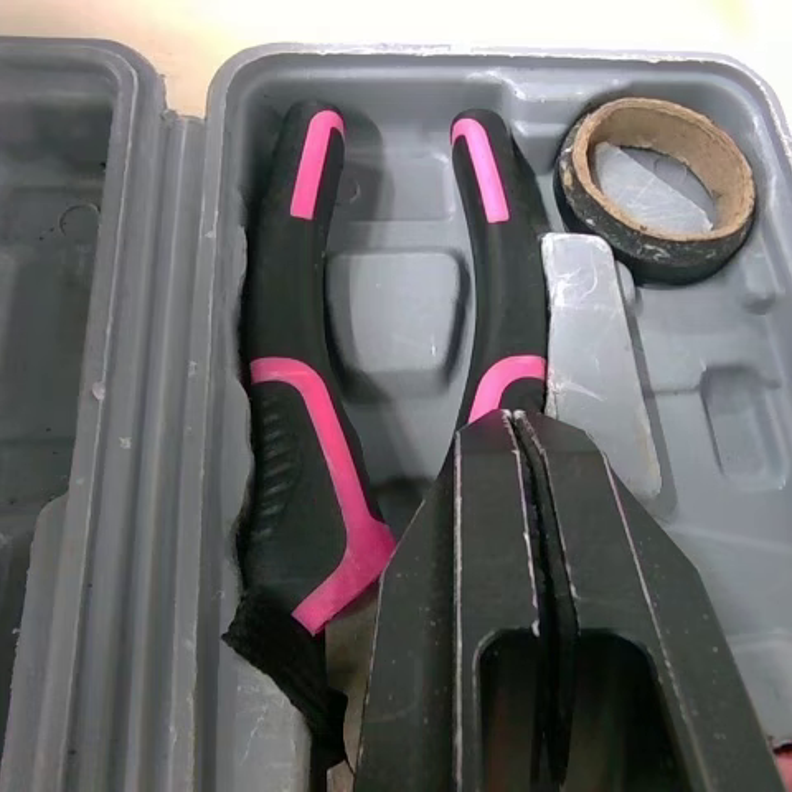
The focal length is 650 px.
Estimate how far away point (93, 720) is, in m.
0.076
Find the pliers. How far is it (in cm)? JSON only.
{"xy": [314, 543], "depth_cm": 9.0}
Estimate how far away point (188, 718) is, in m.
0.078
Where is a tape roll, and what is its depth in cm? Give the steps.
Location: (659, 256)
Edges: (587, 114), (731, 254)
Size in pixels = sqrt((731 - 587)^2 + (254 - 114)^2) = 201 px
Physical size: about 4.1 cm
Depth = focal length * physical size / size in pixels = 650 * 4.1 / 201 = 13.3 cm
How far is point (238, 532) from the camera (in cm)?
9.1
